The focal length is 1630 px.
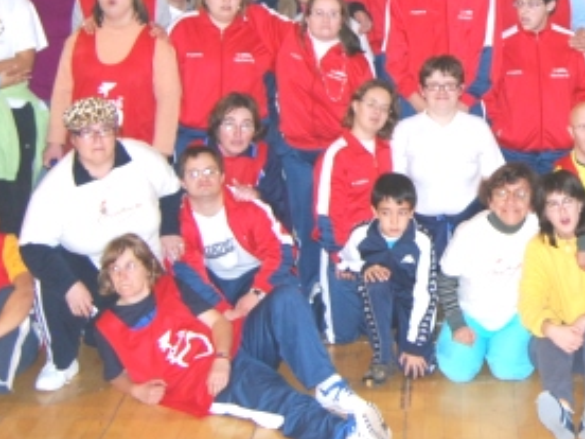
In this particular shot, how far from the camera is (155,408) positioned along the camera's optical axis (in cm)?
679

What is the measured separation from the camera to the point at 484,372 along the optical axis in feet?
23.1

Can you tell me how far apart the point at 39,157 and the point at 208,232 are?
4.07 feet

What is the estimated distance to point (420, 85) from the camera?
25.5 feet

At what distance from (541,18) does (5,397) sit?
284 cm

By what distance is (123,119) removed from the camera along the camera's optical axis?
7510 millimetres

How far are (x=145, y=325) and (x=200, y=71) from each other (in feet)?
4.69

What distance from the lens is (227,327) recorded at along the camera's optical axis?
22.2ft

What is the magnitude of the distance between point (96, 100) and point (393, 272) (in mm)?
1431

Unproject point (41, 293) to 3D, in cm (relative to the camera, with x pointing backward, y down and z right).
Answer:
(-703, 30, -101)

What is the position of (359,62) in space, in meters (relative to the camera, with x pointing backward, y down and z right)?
(-7.76, -0.74, 0.32)

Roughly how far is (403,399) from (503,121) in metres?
1.57

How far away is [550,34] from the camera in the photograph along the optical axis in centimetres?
749

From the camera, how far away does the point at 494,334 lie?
689 cm

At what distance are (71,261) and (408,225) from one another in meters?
1.39

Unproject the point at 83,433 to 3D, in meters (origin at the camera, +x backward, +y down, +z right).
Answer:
(-6.53, 0.82, -0.78)

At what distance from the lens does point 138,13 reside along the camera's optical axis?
7.51 m

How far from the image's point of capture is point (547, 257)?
6532 mm
